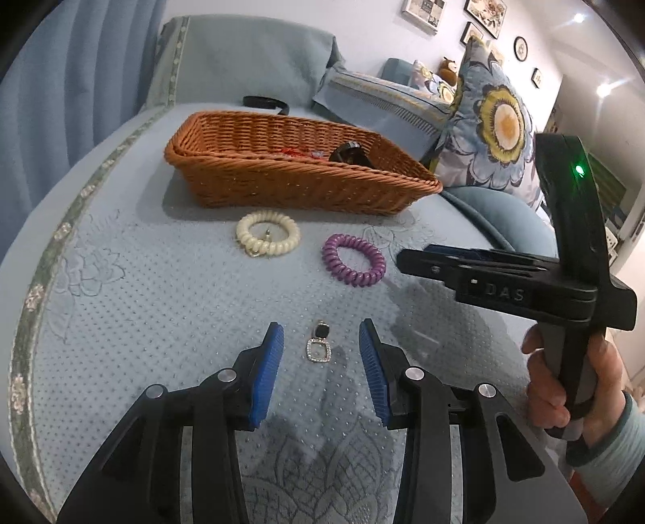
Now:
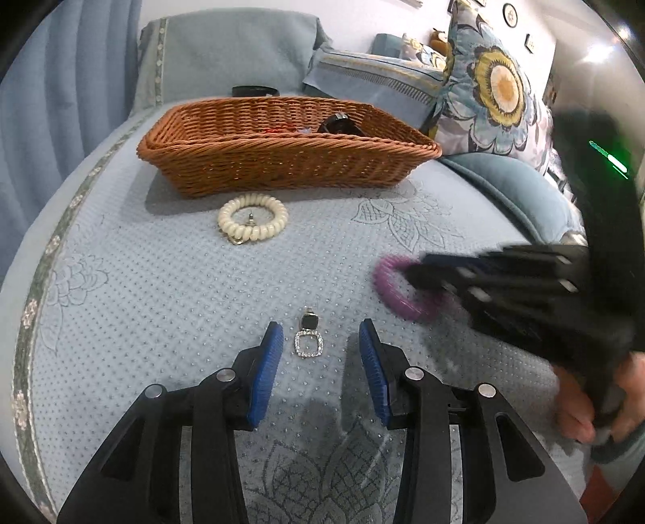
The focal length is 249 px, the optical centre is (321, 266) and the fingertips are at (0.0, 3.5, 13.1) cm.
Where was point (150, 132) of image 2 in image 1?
[175, 136]
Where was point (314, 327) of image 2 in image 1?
[325, 336]
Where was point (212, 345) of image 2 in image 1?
[230, 346]
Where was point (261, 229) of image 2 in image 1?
[277, 246]
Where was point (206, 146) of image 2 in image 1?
[234, 161]
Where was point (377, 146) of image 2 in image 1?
[386, 179]
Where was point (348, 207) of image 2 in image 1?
[353, 231]
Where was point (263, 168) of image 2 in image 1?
[280, 188]
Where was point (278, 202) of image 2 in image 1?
[292, 221]
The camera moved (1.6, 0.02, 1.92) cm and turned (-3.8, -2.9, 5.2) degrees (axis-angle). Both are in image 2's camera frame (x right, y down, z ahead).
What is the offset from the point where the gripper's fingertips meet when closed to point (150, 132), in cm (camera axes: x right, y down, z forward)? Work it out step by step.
Same point in image 1: (175, 136)
Lens distortion: too large to triangulate
Depth by eye ~ 15.8 cm
Right of the camera ~ -15.4 cm
Down from the camera ~ -12.0 cm
Offset = (right, down, depth) - fingertips = (-15.4, -12.0, 15.8) - (0.0, 3.5, 13.1) = (-15.4, -15.5, 2.7) cm
Between the fingers? no
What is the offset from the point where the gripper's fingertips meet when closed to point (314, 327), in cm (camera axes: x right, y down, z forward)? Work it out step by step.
Same point in image 1: (325, 336)
Lens distortion: small
Without the rotation = (325, 336) rotated by (3.8, 2.9, -5.2) degrees = (343, 317)
Shift in x = 343 - 314 = 29 px
Pixels from centre = 343 - 321 = 22 px
Depth = (focal length * move right - pixels from centre * move ahead) / shift = (249 * 1.6 - 22 * 1.92) / 29 = (398.4 - 42.24) / 29 = 356.16 / 29 = 12.3 cm
Right of the camera = (x - centre x) * depth / focal length = (314 - 321) * 12.3 / 249 = -0.3 cm
Down from the camera = (y - centre y) * depth / focal length = (327 - 266) * 12.3 / 249 = 3.0 cm
Offset = (right, down, depth) - fingertips = (-0.3, 3.0, 12.3) - (0.0, 3.5, 13.1) = (-0.3, -0.5, -0.8) cm
Between the fingers? yes
